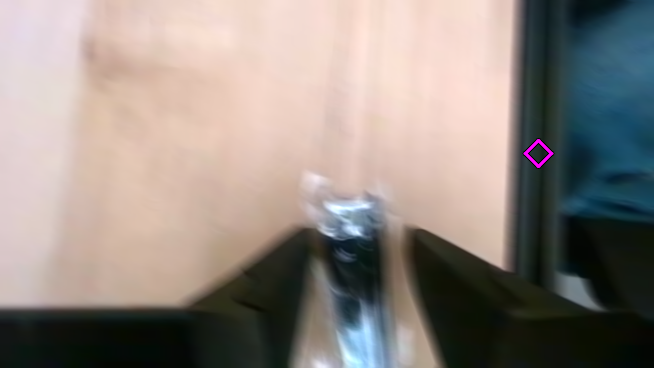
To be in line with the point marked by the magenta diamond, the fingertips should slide 60 mm to the right.
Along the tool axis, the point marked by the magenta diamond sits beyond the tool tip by 12 mm.
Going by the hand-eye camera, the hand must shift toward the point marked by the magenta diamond up.
